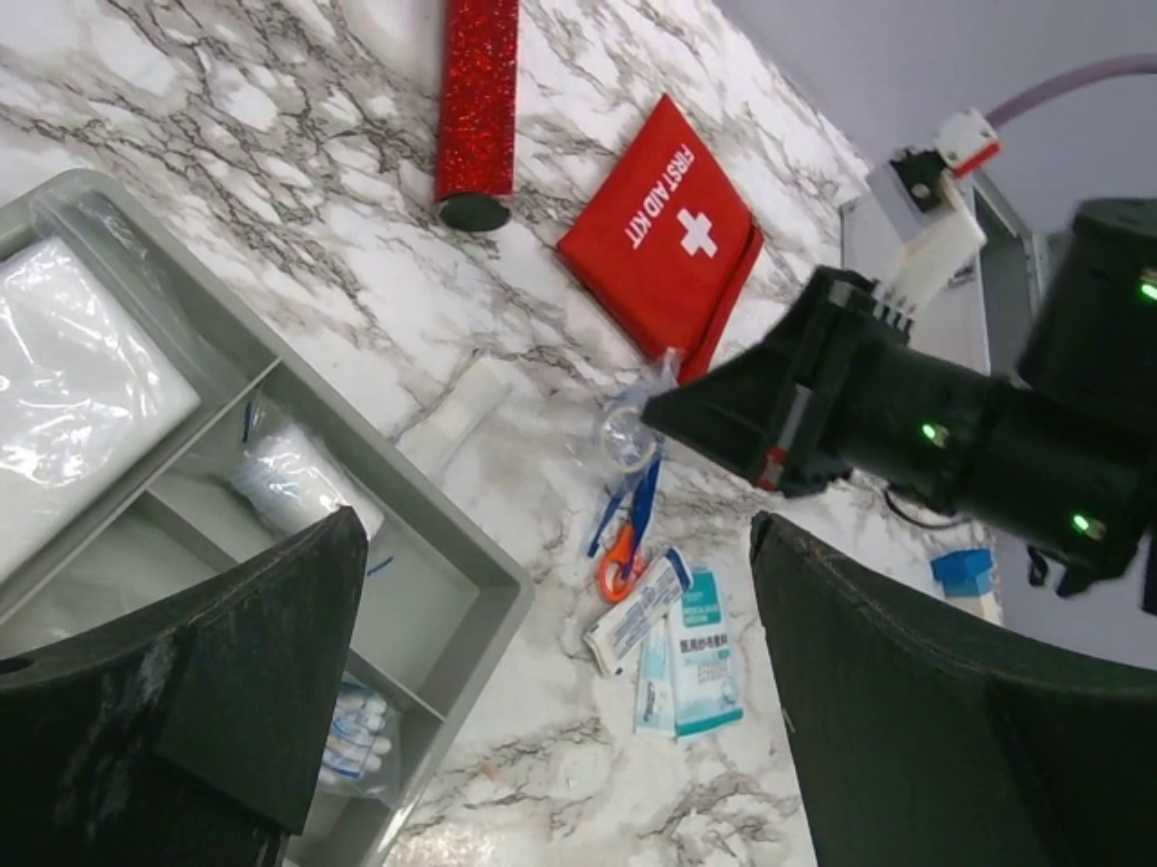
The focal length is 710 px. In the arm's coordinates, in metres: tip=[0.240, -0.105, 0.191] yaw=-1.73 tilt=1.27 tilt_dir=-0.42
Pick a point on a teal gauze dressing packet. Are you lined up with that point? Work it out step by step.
Teal gauze dressing packet: at (705, 681)
Spot straight below the gripper: (273, 590)
Error right in the image: about 0.253 m
Error up in the image: about -0.038 m
Image right, in the arm's axes = (cos(yaw), sin(yaw)) = (cos(-1.73), sin(-1.73)) = (-0.159, -0.987)
Image up, in the arm's axes = (-sin(yaw), cos(yaw)) = (0.987, -0.159)
Move = error right * image right + error up * image up = 0.253 * (-0.159, -0.987) + (-0.038) * (0.987, -0.159) = (-0.078, -0.244) m
Goal = tip + move = (0.240, -0.105) + (-0.078, -0.244) = (0.162, -0.349) m
Distance to move = sqrt((-0.078)^2 + (-0.244)^2) = 0.256 m
Lined up (within 0.02 m)? 0.256 >= 0.02, so no
